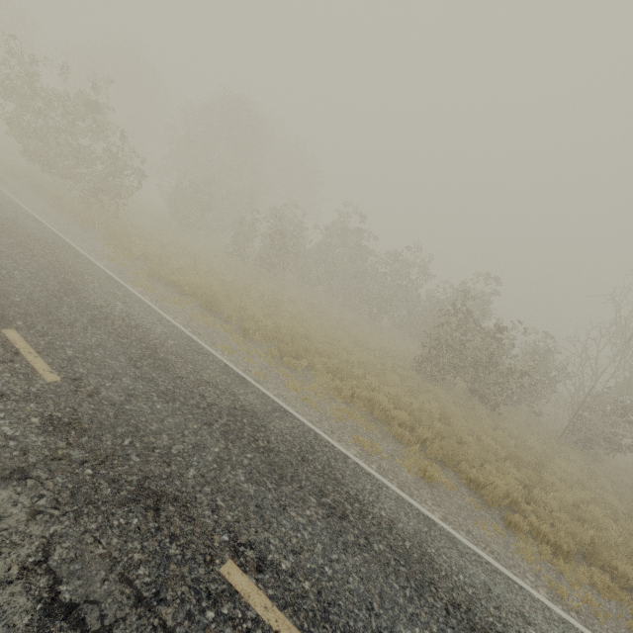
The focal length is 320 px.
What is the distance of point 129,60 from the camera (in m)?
34.1

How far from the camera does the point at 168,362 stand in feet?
21.1

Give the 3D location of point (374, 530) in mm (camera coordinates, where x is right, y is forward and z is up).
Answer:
(877, 4797, -3245)

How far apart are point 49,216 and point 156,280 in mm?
5761

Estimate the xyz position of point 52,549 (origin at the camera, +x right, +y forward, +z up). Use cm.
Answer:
(-232, 279, -205)

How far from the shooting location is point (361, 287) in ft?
80.6

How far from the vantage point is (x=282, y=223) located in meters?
21.0

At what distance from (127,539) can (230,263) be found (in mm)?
18600

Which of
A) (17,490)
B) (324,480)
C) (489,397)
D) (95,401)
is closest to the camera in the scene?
(17,490)

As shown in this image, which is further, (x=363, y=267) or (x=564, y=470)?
(x=363, y=267)

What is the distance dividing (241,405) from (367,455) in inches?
122

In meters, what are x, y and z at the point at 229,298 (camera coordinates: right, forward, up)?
(-3.68, 13.46, 0.78)

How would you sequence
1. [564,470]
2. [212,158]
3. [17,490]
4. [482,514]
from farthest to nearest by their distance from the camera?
[212,158]
[564,470]
[482,514]
[17,490]

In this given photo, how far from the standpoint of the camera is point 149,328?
744cm

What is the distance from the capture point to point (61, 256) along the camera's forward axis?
897 cm

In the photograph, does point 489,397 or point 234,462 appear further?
point 489,397

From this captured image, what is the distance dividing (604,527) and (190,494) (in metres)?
12.0

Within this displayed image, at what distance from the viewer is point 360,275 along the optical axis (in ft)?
82.4

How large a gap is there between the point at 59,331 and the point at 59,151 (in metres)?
14.5

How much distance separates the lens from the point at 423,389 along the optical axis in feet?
45.2

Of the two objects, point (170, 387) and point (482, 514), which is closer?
point (170, 387)

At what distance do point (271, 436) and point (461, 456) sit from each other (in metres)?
5.39

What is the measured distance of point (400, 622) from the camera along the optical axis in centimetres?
362
